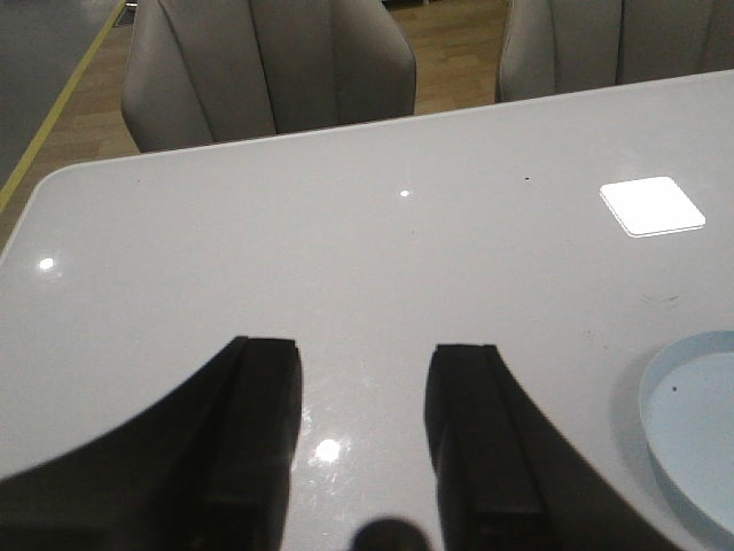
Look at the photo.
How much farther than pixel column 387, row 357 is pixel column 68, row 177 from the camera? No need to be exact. 11 inches
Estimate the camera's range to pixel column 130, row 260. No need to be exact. 25 inches
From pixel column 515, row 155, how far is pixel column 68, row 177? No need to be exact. 24 inches
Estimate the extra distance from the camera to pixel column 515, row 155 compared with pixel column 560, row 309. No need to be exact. 8 inches
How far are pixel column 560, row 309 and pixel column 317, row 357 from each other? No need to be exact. 9 inches
